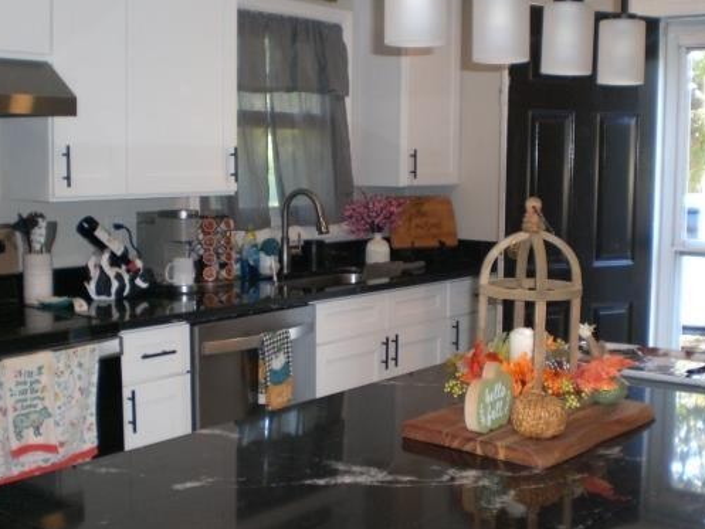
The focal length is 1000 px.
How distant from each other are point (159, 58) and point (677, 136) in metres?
2.70

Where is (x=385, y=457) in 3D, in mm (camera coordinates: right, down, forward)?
(67, 395, 2063)

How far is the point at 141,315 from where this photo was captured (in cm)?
348

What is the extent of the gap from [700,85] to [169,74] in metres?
2.72

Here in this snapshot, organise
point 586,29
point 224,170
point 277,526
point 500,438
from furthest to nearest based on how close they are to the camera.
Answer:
1. point 224,170
2. point 586,29
3. point 500,438
4. point 277,526

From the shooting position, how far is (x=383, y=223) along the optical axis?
16.6 feet

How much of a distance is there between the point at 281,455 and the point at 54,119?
1.91 m

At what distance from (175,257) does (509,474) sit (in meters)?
2.42

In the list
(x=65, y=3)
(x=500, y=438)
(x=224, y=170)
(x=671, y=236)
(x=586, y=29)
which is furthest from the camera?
(x=671, y=236)

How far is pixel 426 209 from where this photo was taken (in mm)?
5323

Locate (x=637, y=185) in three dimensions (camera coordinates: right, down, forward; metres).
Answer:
(1.41, -0.39, 4.93)

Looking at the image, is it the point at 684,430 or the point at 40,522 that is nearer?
the point at 40,522

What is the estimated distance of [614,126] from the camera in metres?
4.84

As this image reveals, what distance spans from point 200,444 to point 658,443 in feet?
3.28

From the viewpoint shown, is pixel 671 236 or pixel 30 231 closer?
pixel 30 231

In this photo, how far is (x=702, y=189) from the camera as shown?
16.6ft

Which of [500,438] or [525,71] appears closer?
[500,438]

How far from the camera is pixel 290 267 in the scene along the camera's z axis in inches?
184

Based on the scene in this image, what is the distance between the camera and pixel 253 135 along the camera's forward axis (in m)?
4.71

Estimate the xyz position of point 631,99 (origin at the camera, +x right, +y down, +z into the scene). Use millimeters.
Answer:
(1365, -804, 4848)

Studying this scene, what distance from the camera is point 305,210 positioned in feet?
16.3

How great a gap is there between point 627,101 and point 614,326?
1113 mm

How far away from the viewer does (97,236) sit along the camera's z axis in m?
3.79
